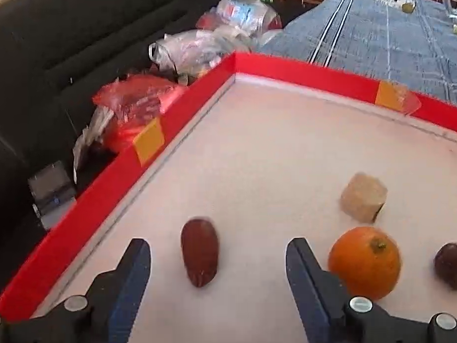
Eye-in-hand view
If you traced a finger across the picture starting from its left side, would it hit the dark red date after the orange at column 365, row 262? No
Is the orange at column 365, row 262 more or less of a hazard to an arm working on the right side of the view than to one on the left? More
